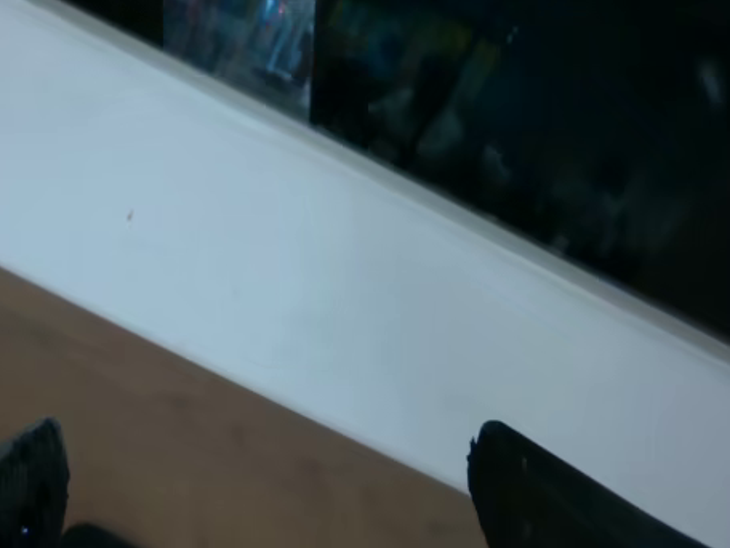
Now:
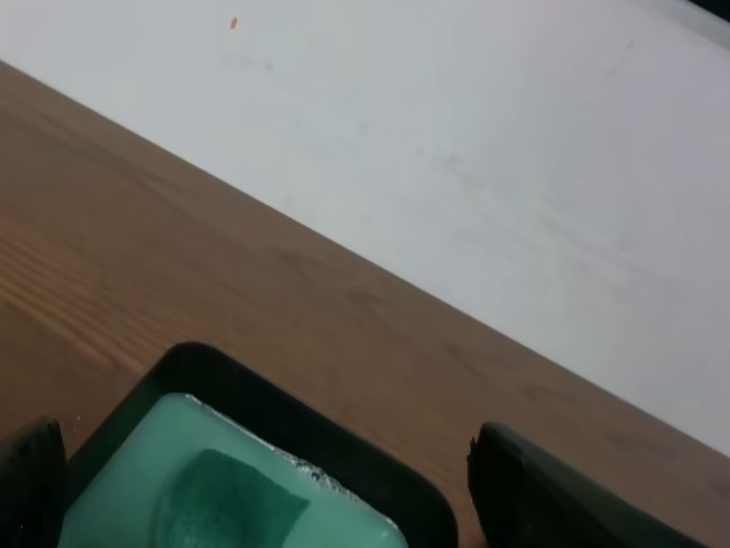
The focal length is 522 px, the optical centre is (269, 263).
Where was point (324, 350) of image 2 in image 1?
[195, 489]
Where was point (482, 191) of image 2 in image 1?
[328, 338]
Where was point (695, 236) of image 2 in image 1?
[482, 368]
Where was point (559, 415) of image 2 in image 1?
[389, 513]
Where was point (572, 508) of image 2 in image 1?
on the gripper
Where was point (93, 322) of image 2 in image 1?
hidden
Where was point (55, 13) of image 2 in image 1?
out of view
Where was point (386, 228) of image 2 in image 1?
[260, 365]
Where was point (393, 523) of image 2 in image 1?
out of view
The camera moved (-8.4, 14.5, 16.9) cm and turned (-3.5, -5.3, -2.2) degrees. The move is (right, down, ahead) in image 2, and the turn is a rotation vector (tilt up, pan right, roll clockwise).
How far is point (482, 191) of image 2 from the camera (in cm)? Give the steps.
Same point in image 1: (328, 338)
Lens distortion: small
Corrected for the turn = (328, 338) rotated by (3.5, 5.3, 2.2) degrees = (375, 310)
Parallax in y = 310 - 191 = 119 px
Pixels from centre = 310 - 263 = 47 px
Depth = (focal length * move down - pixels from centre * move ahead) / parallax = (522 * 14.5 - 47 * 16.9) / 119 = (7569 - 794.3) / 119 = 6774.7 / 119 = 56.9 cm
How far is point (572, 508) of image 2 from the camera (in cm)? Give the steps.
Same point in image 1: it moves with the camera, so can't triangulate
Depth by eye: about 6.6 cm
